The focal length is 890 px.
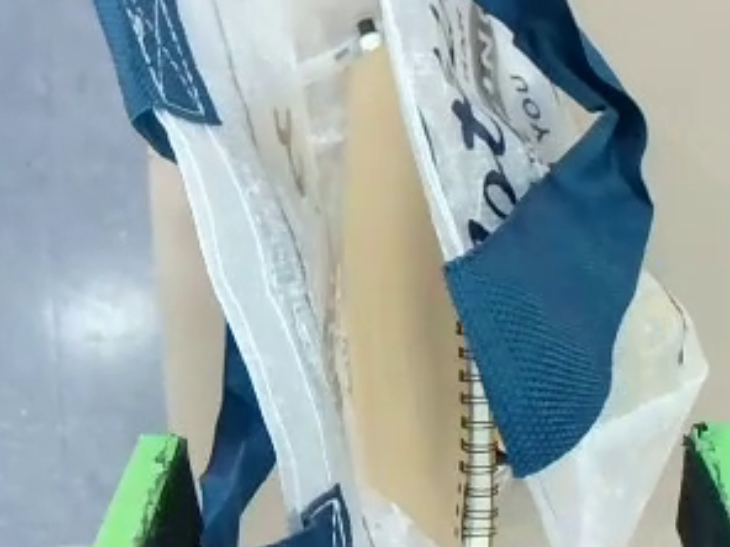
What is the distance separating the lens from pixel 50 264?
1502 mm

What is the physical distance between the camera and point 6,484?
5.062ft

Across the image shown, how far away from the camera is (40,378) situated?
1.515 meters

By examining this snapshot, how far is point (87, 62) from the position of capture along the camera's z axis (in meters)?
1.474

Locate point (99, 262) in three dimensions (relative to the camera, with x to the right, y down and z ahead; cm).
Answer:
(-45.3, -1.6, 148.2)

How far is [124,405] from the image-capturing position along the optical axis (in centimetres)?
148.4

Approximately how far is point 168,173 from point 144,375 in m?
1.061

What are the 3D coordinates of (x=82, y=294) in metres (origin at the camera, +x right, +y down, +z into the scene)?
(-0.488, 0.038, 1.491)

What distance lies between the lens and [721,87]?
1.361 ft

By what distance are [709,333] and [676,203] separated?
0.067m

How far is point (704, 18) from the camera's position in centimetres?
41.5

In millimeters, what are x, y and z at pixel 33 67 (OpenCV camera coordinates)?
(-598, -359, 1495)

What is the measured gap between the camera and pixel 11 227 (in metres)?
1.516

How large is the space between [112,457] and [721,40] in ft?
4.328

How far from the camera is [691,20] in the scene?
1.366 feet
